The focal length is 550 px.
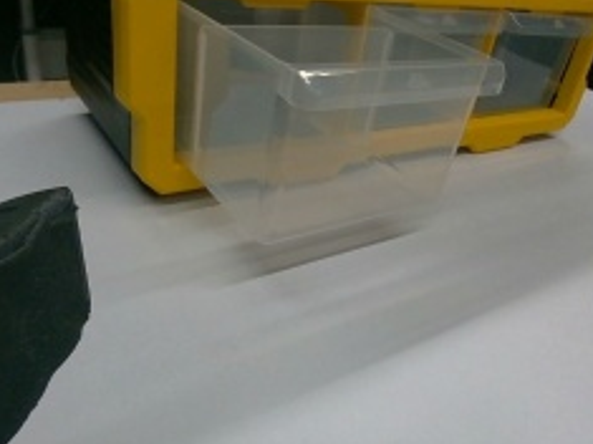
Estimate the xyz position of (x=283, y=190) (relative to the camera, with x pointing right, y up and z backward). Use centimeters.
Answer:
(-0.5, 1.3, -23.0)

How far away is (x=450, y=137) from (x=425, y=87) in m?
0.055

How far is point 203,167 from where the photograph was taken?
266mm

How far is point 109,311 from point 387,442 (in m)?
0.121

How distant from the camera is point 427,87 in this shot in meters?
0.228

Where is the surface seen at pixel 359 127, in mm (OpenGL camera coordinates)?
(27, 40, -235)

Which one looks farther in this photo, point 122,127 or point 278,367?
point 122,127

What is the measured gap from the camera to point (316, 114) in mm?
216

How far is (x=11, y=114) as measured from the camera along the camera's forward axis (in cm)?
38.3

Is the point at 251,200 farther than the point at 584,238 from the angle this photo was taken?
No

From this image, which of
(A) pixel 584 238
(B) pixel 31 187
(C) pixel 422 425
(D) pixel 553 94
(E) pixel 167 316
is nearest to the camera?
(C) pixel 422 425

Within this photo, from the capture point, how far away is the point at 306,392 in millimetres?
201

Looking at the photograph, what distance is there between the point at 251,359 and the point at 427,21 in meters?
0.241

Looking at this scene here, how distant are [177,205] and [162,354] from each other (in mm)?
116

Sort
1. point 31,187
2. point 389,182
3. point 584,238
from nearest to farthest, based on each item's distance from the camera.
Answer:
point 389,182 → point 31,187 → point 584,238

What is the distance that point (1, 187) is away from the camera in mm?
297

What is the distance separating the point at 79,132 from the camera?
0.372m

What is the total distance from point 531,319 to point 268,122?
6.14 inches

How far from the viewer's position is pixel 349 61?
11.55 inches

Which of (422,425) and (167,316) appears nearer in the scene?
(422,425)

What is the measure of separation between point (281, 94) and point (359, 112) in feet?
0.146

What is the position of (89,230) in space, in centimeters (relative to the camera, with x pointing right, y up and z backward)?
(-10.3, -0.5, -27.3)

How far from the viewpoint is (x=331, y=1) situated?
0.303 metres
